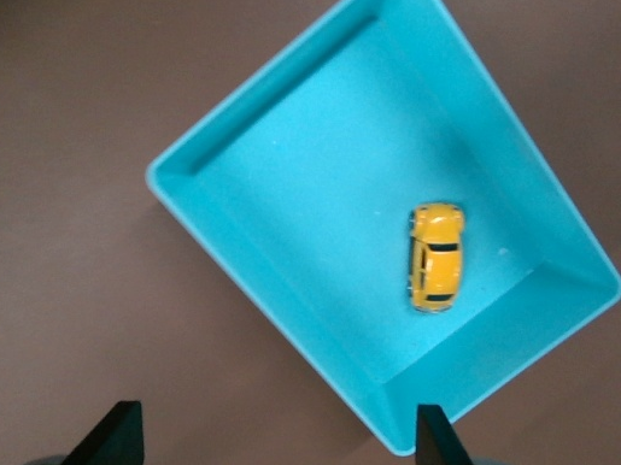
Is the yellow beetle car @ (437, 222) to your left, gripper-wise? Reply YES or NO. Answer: NO
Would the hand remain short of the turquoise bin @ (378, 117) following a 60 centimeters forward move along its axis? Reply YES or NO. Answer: NO
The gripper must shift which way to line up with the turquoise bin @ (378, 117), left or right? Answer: right
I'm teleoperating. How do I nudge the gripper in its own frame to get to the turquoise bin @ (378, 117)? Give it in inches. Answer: right by 2.9 inches / up by 5.8 inches / forward by 11.6 inches
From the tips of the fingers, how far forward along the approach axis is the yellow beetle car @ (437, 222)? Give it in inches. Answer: 11.2 inches
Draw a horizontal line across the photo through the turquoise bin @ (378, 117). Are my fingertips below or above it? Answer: below
